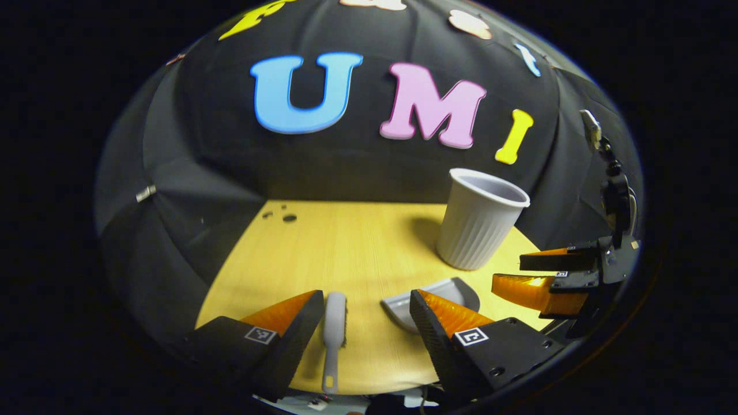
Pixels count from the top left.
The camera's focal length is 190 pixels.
**What distance is the desktop near 346,242 from the camera at in cm? Round it. Tell me briefly.**
Looks like 55 cm.

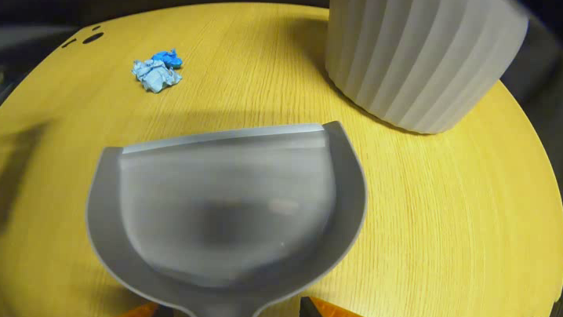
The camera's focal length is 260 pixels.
**What distance is the grey dustpan near 230,213 from the camera at in cm? Round it. Tell me briefly.**
Looks like 18 cm.

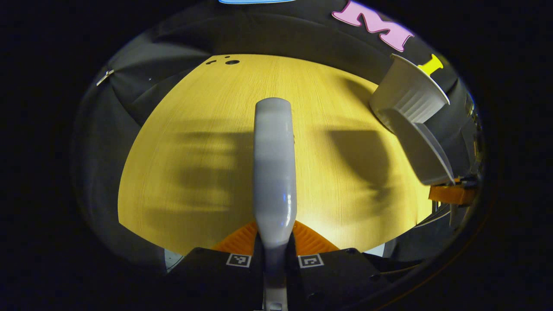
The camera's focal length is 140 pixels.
**What distance is the spot at pixel 273,157 from the camera at in cm? Round it. Tell me briefly.**
Looks like 11 cm.

